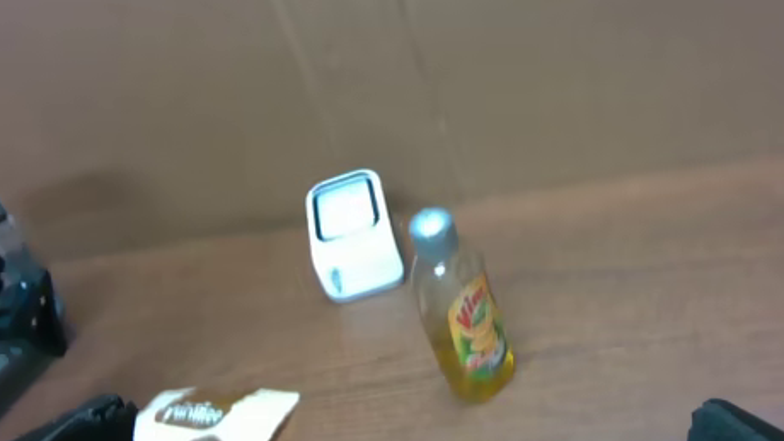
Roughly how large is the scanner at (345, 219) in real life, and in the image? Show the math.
Actual size ≈ 14.2 cm
Endpoints: (334, 178), (367, 296)
Size in pixels = √((367 - 334)² + (296 - 178)²) = 123 px
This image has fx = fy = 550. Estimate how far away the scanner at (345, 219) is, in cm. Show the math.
Distance from the camera = focal length × actual size / size in pixels = 550 × 14.2 / 123 = 63.5 cm
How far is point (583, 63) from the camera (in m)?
0.57
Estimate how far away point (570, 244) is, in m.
0.57
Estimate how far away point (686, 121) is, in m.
0.59
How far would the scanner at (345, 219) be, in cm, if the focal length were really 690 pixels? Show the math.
Distance from the camera = focal length × actual size / size in pixels = 690 × 14.2 / 123 = 79.7 cm
